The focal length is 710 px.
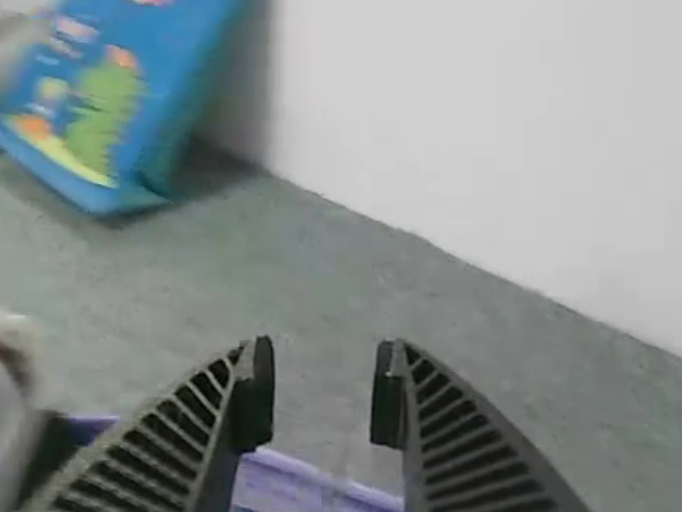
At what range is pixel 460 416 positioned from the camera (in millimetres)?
107

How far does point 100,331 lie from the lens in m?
0.47

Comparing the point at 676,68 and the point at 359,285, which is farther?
the point at 359,285

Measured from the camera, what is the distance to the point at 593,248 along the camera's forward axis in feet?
1.66

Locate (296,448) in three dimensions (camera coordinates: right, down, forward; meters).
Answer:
(-0.025, 0.107, 0.400)

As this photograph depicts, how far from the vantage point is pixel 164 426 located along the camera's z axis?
0.10 metres

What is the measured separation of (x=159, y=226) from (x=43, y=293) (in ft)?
0.35

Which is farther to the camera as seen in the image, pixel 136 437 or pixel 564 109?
pixel 564 109

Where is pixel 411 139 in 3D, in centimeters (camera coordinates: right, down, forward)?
(5.6, -9.2, 55.5)

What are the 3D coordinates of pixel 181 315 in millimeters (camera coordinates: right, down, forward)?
(-108, 41, 485)

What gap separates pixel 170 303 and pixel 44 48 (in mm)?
316

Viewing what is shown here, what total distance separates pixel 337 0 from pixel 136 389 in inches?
12.60

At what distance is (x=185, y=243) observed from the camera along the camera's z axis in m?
0.55

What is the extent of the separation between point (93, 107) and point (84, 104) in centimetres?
1.3

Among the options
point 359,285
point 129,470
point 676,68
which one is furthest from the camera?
point 359,285

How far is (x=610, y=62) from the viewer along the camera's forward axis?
1.434ft

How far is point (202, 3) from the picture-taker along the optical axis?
57.0 cm

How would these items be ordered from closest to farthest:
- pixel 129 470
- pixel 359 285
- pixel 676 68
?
1. pixel 129 470
2. pixel 676 68
3. pixel 359 285

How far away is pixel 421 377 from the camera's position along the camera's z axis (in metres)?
0.12

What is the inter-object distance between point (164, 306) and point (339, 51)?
0.792 feet

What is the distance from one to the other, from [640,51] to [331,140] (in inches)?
10.40

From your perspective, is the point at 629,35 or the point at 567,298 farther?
the point at 567,298

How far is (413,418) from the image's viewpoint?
10.5cm
